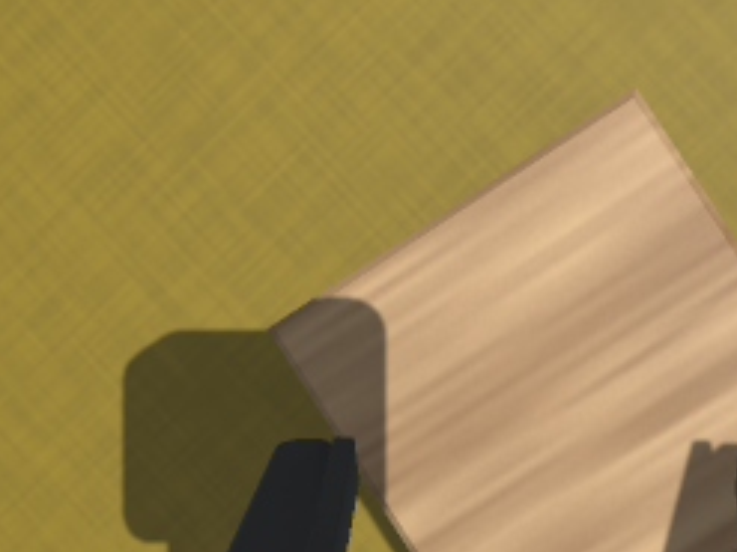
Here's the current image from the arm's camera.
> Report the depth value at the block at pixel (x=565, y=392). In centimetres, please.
14.8
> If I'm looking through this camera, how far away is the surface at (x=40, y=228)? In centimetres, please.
22.1
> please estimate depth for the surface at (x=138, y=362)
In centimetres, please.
21.9
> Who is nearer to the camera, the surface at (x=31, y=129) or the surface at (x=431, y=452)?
surface at (x=431, y=452)
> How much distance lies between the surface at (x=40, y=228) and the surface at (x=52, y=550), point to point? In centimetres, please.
5.8
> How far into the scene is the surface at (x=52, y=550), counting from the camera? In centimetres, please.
22.3
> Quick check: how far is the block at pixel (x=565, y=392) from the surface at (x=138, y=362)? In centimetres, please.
9.6
